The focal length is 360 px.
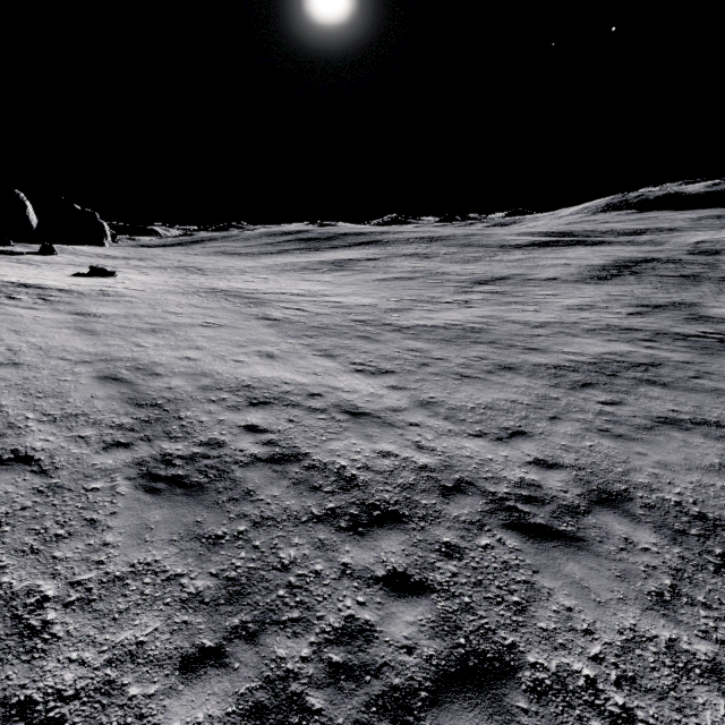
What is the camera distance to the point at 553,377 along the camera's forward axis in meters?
11.1

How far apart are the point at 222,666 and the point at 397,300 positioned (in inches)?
779

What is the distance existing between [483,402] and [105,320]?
1295cm

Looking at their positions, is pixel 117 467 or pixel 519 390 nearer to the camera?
pixel 117 467

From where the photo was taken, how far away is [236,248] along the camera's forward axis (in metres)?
67.9

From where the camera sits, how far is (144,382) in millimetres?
8641

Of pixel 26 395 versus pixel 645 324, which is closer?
pixel 26 395

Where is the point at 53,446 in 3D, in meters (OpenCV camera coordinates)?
(-5.22, 1.43, 6.12)

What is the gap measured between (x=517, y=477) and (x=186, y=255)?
60.8 m

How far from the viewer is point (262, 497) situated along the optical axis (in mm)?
5680

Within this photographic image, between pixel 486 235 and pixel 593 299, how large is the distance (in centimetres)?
5291

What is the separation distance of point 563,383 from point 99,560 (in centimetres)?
1129

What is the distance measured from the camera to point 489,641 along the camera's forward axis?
4.06 meters

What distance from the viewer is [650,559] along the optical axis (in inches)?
207

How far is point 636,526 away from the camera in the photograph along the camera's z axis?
584 cm

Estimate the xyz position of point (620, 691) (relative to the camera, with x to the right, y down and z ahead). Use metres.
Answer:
(2.63, 3.36, 3.70)

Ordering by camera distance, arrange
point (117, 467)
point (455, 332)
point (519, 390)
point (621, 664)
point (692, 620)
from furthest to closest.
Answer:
point (455, 332) > point (519, 390) > point (117, 467) > point (692, 620) > point (621, 664)

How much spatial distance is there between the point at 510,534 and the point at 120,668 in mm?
5020

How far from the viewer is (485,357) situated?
1265 centimetres

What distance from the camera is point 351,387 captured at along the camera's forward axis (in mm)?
9688

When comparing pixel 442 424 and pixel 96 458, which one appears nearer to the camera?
pixel 96 458

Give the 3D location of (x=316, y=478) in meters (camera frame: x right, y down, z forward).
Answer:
(-0.78, 1.98, 6.19)

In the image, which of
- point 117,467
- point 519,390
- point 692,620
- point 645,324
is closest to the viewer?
point 692,620
